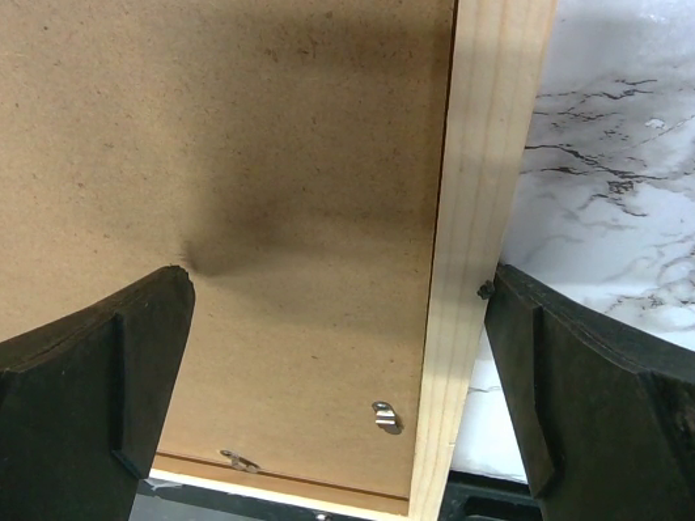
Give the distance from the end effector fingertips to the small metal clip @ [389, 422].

0.088 m

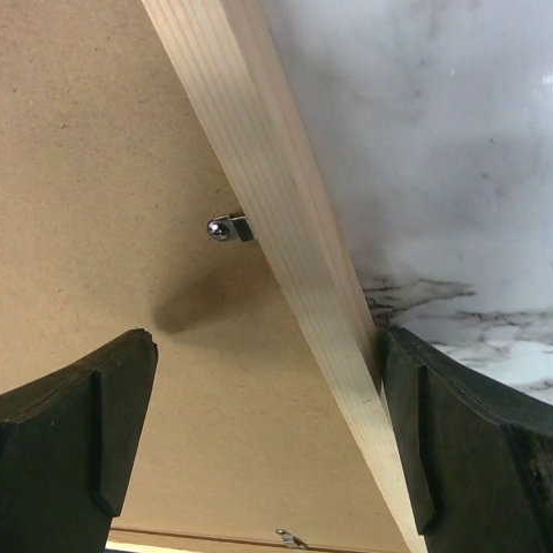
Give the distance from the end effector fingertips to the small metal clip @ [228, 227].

0.041 m

